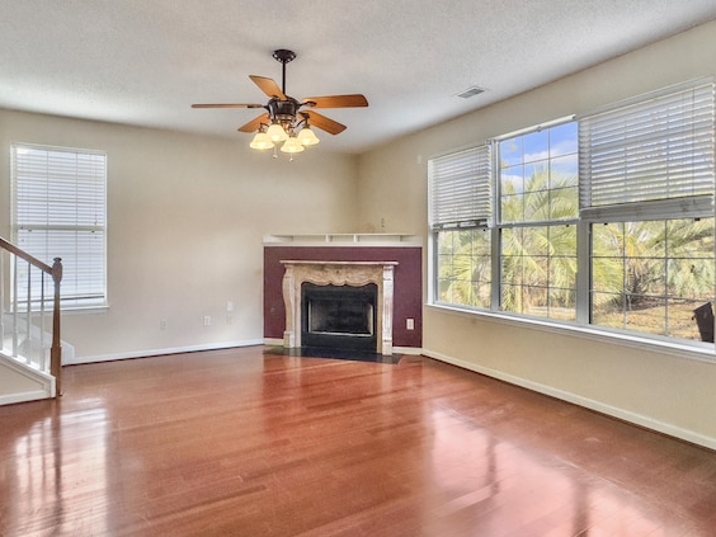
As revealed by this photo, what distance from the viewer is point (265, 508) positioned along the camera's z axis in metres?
2.10

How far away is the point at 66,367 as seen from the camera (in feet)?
14.8

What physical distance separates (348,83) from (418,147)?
1851mm

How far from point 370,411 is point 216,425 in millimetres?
1190

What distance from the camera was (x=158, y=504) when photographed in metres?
2.10

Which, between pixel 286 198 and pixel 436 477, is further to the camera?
pixel 286 198

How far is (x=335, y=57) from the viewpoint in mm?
3141

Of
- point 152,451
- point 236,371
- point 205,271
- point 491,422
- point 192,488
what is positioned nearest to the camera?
point 192,488

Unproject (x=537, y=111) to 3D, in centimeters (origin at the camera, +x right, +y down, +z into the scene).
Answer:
(166, -147, 388)

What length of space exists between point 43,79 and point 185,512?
370cm

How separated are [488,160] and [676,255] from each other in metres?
1.93

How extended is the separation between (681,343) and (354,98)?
2.86 meters

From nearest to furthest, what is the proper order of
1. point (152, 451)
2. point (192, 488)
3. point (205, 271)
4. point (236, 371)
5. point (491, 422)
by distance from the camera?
1. point (192, 488)
2. point (152, 451)
3. point (491, 422)
4. point (236, 371)
5. point (205, 271)

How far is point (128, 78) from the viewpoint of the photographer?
345 cm

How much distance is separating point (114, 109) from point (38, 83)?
0.76m

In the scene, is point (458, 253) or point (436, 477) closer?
point (436, 477)

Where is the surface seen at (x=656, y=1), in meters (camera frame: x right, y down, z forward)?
(1.79, -1.60, 2.51)

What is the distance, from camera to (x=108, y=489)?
7.29 feet

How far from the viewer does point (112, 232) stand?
4.80 m

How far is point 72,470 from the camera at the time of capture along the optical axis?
2409mm

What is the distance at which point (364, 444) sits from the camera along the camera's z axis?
2820mm

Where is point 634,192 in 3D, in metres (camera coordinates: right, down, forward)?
(2.10, -0.58, 3.23)
